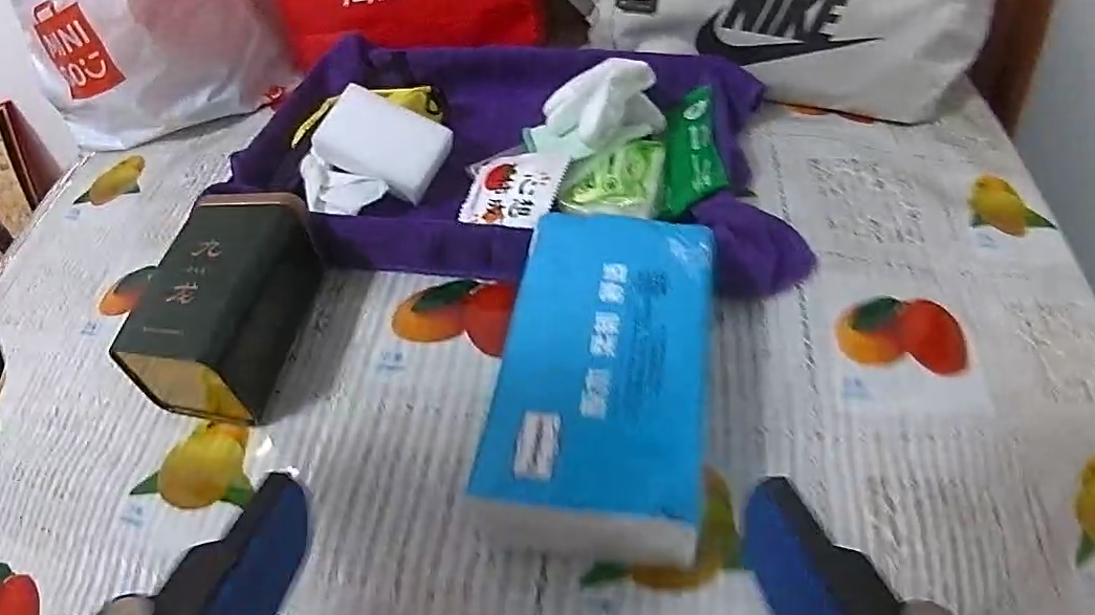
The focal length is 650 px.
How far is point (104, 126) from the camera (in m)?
0.505
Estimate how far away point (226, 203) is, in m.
0.355
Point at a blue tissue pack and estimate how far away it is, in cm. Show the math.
Position in the image: (593, 441)
Endpoints: (499, 375), (706, 400)
Apparent size = √((706 − 499)² + (400 − 375)²) = 209 px
Actual size ≈ 8.4 cm
Depth = focal length × actual size / apparent size = 650 × 8.4 / 209 = 26.1 cm
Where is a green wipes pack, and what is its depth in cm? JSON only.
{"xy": [698, 172], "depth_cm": 38.1}
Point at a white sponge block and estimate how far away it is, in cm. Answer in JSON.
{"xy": [371, 138], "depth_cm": 39.8}
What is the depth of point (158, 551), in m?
0.279
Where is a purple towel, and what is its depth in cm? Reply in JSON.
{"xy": [494, 91], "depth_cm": 49.6}
